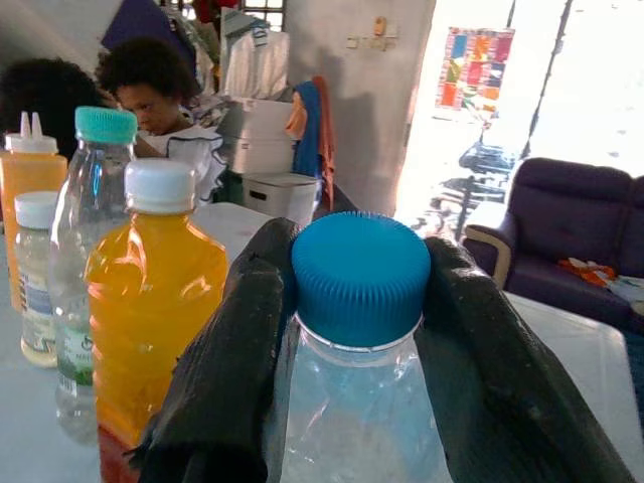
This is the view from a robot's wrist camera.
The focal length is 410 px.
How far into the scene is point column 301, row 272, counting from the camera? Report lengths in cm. 8.2
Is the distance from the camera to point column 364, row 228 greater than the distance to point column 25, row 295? no
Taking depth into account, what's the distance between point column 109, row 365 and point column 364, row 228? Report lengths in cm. 15.1
